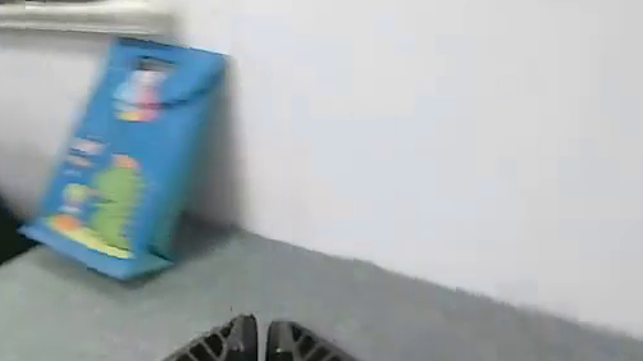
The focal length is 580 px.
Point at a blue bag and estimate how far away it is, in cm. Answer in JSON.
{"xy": [127, 156], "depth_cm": 63.5}
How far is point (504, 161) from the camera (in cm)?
48.5
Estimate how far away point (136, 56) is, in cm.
66.7
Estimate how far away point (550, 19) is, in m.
0.424
